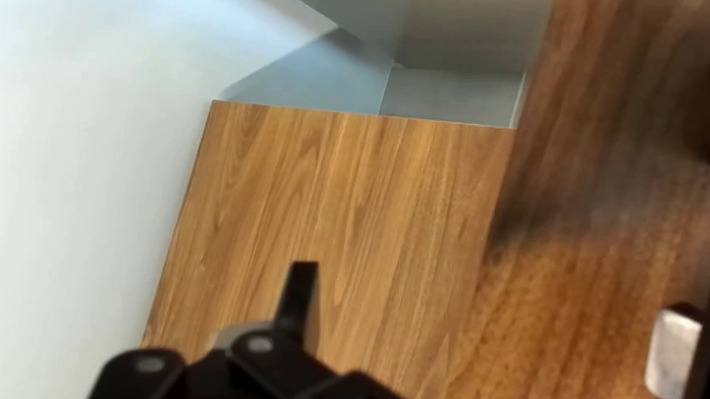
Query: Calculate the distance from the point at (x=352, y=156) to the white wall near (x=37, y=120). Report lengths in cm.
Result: That's roughly 39.3 cm.
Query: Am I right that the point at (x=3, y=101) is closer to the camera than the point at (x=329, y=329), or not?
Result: no
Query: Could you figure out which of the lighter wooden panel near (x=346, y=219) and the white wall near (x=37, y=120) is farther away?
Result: It's the white wall.
